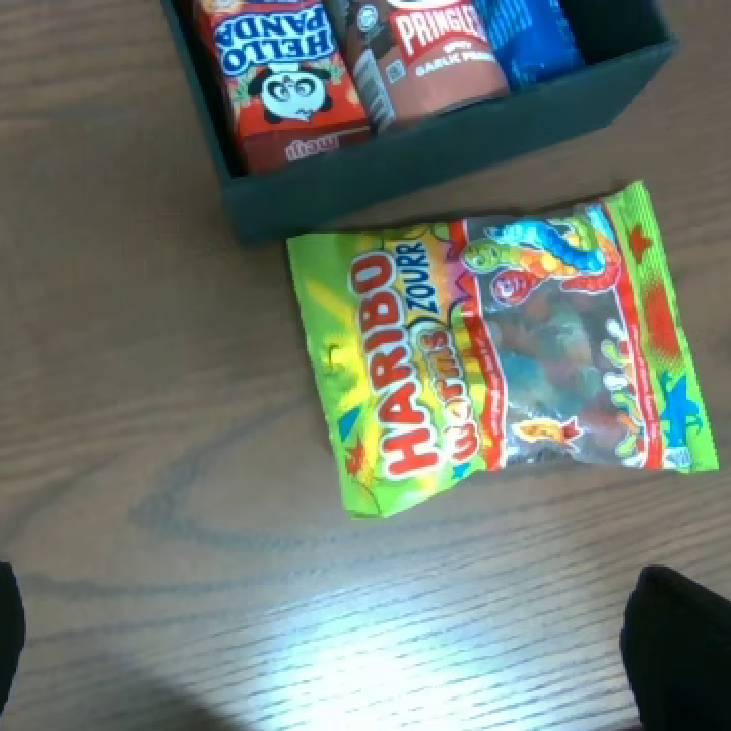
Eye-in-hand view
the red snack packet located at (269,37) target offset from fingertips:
left: 0.023 m / up: 0.075 m / forward: 0.266 m
